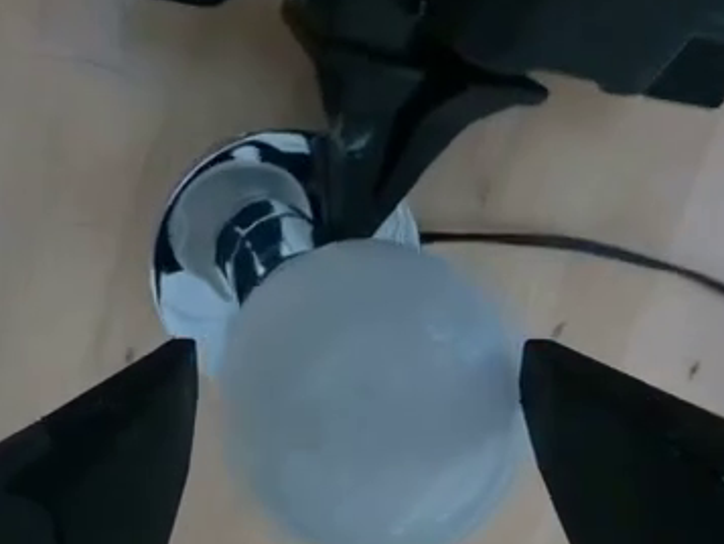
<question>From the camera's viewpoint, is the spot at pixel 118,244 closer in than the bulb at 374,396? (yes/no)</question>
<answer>No.</answer>
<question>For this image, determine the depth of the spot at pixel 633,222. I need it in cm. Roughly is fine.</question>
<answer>29</answer>
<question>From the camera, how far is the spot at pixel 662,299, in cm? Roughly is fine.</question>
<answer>30</answer>
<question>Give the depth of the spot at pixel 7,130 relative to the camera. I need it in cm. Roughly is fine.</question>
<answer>22</answer>
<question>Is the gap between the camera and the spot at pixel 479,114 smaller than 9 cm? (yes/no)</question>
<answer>No.</answer>
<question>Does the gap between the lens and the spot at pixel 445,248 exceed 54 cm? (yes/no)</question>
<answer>No.</answer>
